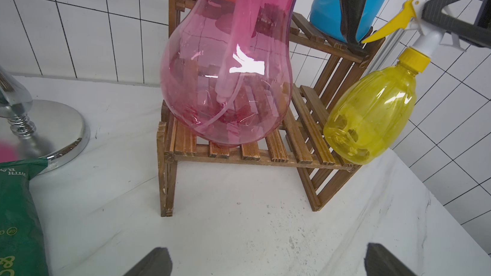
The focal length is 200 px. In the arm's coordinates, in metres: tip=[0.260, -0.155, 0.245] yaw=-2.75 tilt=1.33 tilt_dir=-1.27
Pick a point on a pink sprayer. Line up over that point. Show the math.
Pink sprayer: at (226, 81)
Spot straight below the gripper: below the image
Error right in the image ≈ -0.033 m
Error up in the image ≈ 0.137 m
Image right, in the arm's axes = (cos(yaw), sin(yaw)) = (cos(-2.75), sin(-2.75)) = (-0.924, -0.382)
Image up, in the arm's axes = (-sin(yaw), cos(yaw)) = (0.382, -0.924)
Move = error right × image right + error up × image up = -0.033 × (-0.924, -0.382) + 0.137 × (0.382, -0.924) = (0.083, -0.114) m
New position = tip + move = (0.260, -0.155) + (0.083, -0.114) = (0.343, -0.269) m
Distance to move = √(0.083² + (-0.114)²) = 0.141 m
Lined up to begin with (within 0.02 m)? 0.141 ≥ 0.02, so no
